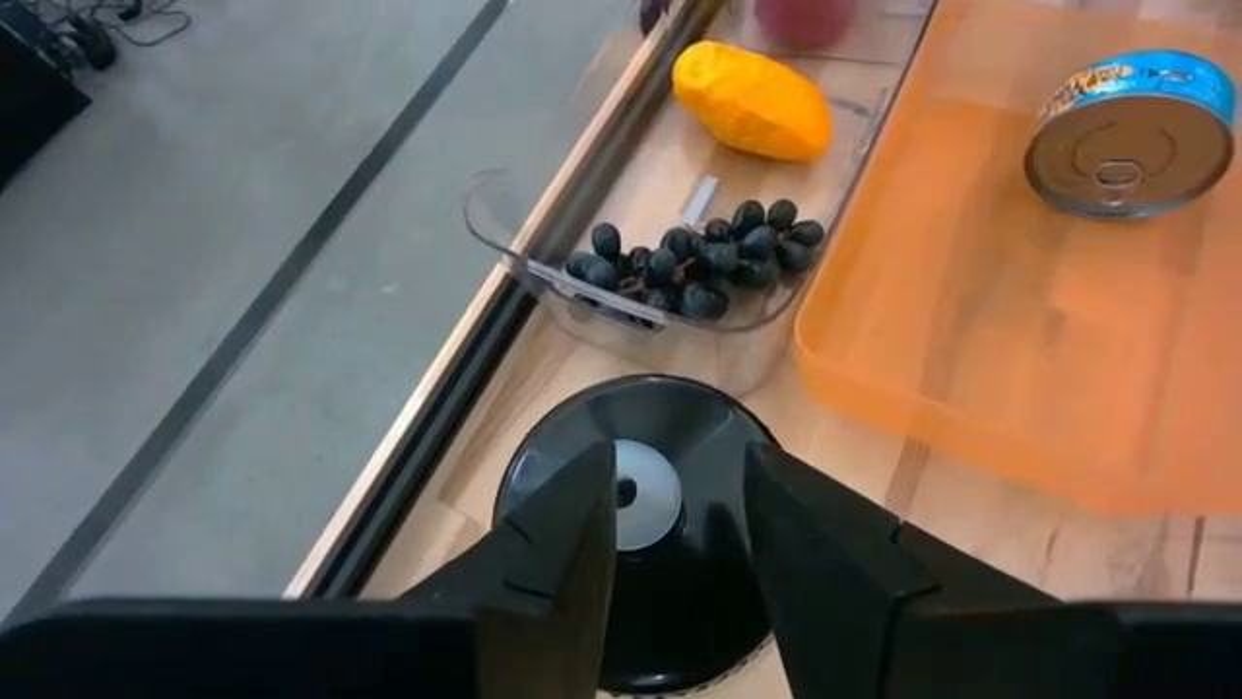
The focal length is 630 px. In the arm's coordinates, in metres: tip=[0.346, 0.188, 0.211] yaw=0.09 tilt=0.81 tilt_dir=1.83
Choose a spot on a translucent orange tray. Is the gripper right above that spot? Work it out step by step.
Translucent orange tray: at (1019, 331)
Spot straight below the gripper: (731, 587)
Gap right in the image: about 0.166 m
Gap up in the image: about 0.128 m
Image right, in the arm's axes = (cos(yaw), sin(yaw)) = (cos(0.09), sin(0.09)) = (0.996, 0.090)
Image up, in the arm's axes = (-sin(yaw), cos(yaw)) = (-0.090, 0.996)
Move = gap right * image right + gap up * image up = 0.166 * (0.996, 0.090) + 0.128 * (-0.090, 0.996) = (0.154, 0.142) m
Target = tip + move = (0.346, 0.188) + (0.154, 0.142) = (0.500, 0.330) m
Distance to move = sqrt(0.154^2 + 0.142^2) = 0.209 m
Lined up (within 0.02 m)? 0.209 >= 0.02, so no
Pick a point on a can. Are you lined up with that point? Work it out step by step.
Can: at (1132, 144)
Spot straight below the gripper: (731, 587)
Gap right in the image: about 0.218 m
Gap up in the image: about 0.200 m
Image right, in the arm's axes = (cos(yaw), sin(yaw)) = (cos(0.09), sin(0.09)) = (0.996, 0.090)
Image up, in the arm's axes = (-sin(yaw), cos(yaw)) = (-0.090, 0.996)
Move = gap right * image right + gap up * image up = 0.218 * (0.996, 0.090) + 0.200 * (-0.090, 0.996) = (0.199, 0.219) m
Target = tip + move = (0.346, 0.188) + (0.199, 0.219) = (0.545, 0.407) m
Distance to move = sqrt(0.199^2 + 0.219^2) = 0.296 m
Lined up (within 0.02 m)? 0.296 >= 0.02, so no
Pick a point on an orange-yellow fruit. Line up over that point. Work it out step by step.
Orange-yellow fruit: at (761, 107)
Spot straight below the gripper: (731, 587)
Gap right in the image: about 0.040 m
Gap up in the image: about 0.266 m
Image right, in the arm's axes = (cos(yaw), sin(yaw)) = (cos(0.09), sin(0.09)) = (0.996, 0.090)
Image up, in the arm's axes = (-sin(yaw), cos(yaw)) = (-0.090, 0.996)
Move = gap right * image right + gap up * image up = 0.040 * (0.996, 0.090) + 0.266 * (-0.090, 0.996) = (0.016, 0.269) m
Target = tip + move = (0.346, 0.188) + (0.016, 0.269) = (0.362, 0.457) m
Distance to move = sqrt(0.016^2 + 0.269^2) = 0.269 m
Lined up to begin with (within 0.02 m)? 0.269 >= 0.02, so no
